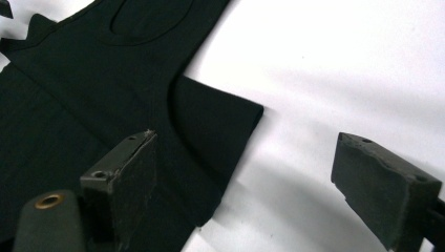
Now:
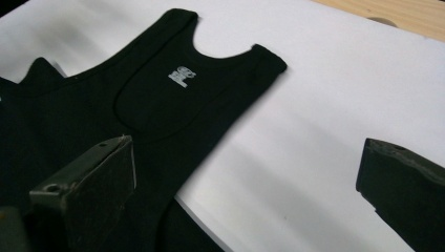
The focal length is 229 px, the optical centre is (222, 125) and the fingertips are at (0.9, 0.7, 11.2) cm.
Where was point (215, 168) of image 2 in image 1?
[218, 40]
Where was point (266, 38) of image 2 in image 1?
out of view
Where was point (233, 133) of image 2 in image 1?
[230, 11]
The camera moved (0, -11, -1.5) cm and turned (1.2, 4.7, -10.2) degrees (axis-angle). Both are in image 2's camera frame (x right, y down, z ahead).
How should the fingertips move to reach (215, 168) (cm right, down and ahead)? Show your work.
Same point in image 1: (218, 40)
Lens distortion: small
Without the rotation = (218, 40) rotated by (-1.2, -4.7, 10.2) degrees = (214, 44)
Parallax in y = 44 - 168 = -124 px
Pixels from centre = 44 - 125 = -81 px
Depth = (focal length · move down - pixels from centre · move ahead) / parallax = (229 · (-11) - (-81) · (-1.5)) / (-124) = (-2519 - 121.5) / (-124) = -2640.5 / (-124) = 21.3 cm
Right of the camera = (x - centre x) · depth / focal length = (215 - 222) · 21.3 / 229 = -0.7 cm
Down from the camera = (y - centre y) · depth / focal length = (168 - 125) · 21.3 / 229 = 4.0 cm
From the fingertips = (right, down, depth) - fingertips = (-0.7, 4.0, 21.3) - (0.9, 0.7, 11.2) = (-1.6, 3.3, 10.1) cm
Would the fingertips close on that exact spot? no
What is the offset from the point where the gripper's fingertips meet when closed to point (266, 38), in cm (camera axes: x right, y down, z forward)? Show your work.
Same point in image 1: out of view, so can't triangulate
Estimated depth ≈ 28.1 cm
Right of the camera = (x - centre x) · depth / focal length = (266 - 222) · 28.1 / 229 = 5.4 cm
Down from the camera = (y - centre y) · depth / focal length = (38 - 125) · 28.1 / 229 = -10.7 cm
From the fingertips = (right, down, depth) - fingertips = (5.4, -10.7, 28.1) - (0.9, 0.7, 11.2) = (4.5, -11.4, 16.9) cm
Would the fingertips close on that exact spot? no
